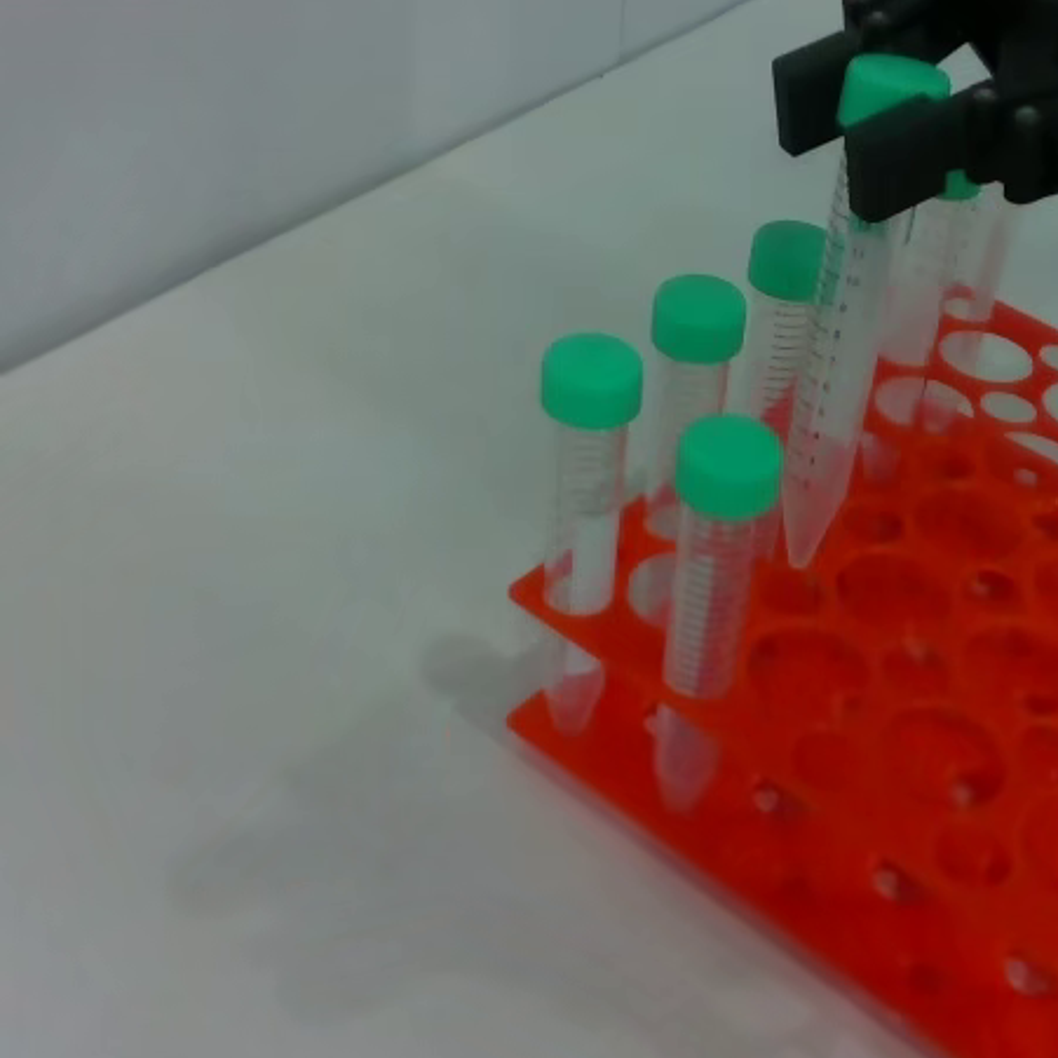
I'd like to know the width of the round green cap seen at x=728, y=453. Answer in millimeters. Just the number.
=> 19
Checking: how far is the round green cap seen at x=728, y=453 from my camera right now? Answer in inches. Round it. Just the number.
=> 10
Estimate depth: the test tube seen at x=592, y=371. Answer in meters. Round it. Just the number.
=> 0.28
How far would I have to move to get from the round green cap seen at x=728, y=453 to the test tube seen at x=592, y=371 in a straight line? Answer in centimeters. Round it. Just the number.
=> 3
